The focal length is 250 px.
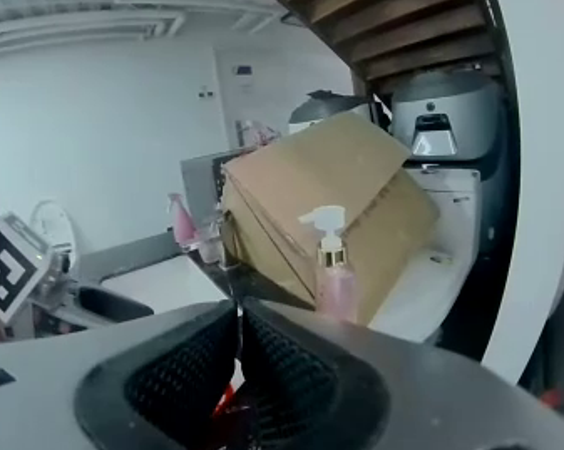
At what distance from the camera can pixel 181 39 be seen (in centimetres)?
219.0

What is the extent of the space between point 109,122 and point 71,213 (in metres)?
0.98

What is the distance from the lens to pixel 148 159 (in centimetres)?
230.4

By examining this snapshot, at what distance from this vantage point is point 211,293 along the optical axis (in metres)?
0.65

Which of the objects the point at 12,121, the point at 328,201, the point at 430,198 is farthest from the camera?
the point at 12,121

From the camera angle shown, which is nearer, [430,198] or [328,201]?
[328,201]

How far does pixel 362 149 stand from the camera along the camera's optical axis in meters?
0.68

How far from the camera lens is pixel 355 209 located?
542 mm

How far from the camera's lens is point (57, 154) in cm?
171.6

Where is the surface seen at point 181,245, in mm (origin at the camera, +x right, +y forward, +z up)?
(-381, 925, -87)

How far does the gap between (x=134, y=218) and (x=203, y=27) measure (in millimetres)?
2406

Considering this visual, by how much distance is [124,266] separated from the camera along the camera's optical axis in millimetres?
783

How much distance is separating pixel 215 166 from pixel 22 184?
83.49 inches

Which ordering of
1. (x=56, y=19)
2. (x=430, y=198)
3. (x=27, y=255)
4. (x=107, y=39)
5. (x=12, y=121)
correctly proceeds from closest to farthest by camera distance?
1. (x=27, y=255)
2. (x=430, y=198)
3. (x=56, y=19)
4. (x=12, y=121)
5. (x=107, y=39)

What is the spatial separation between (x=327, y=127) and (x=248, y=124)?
2.62 m

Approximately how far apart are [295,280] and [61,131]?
253.7 cm

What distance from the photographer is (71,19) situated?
3.869ft

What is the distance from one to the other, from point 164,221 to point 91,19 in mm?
2154

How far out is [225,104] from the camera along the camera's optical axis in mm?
2757

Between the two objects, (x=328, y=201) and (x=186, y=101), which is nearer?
(x=328, y=201)

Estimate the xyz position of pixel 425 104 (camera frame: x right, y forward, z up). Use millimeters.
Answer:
(710, 1051, 540)

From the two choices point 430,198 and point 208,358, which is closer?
point 208,358

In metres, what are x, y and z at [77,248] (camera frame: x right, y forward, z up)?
(-1.964, 2.010, -0.319)
